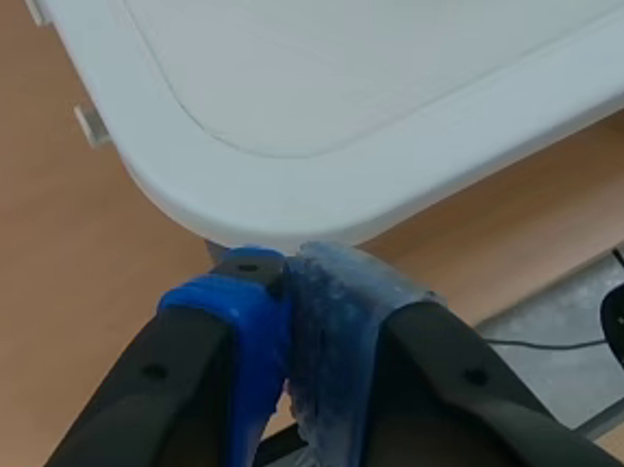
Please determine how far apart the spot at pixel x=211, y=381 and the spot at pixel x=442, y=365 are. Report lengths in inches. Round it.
approx 1 inch
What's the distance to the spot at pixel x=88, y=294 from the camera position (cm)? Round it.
Around 46 centimetres.
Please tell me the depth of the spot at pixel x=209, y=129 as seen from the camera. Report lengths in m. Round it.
The depth is 0.25 metres.
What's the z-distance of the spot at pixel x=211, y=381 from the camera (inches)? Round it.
Close to 4 inches.
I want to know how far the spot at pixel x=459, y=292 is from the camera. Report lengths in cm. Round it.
46 centimetres, roughly.
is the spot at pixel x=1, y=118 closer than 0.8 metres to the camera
yes
